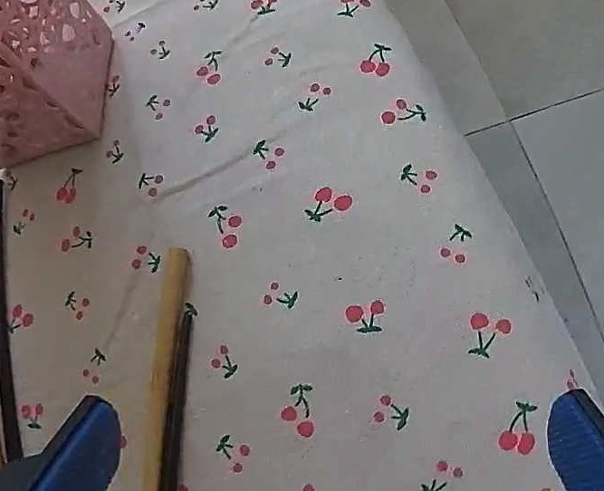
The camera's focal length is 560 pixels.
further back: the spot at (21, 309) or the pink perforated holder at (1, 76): The spot at (21, 309)
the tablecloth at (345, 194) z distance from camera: 21cm
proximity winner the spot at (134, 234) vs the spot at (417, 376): The spot at (417, 376)
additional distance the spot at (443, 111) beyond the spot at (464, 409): 4cm
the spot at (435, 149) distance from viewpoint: 21cm
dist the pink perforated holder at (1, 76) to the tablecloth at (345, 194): 15cm
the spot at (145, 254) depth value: 23cm
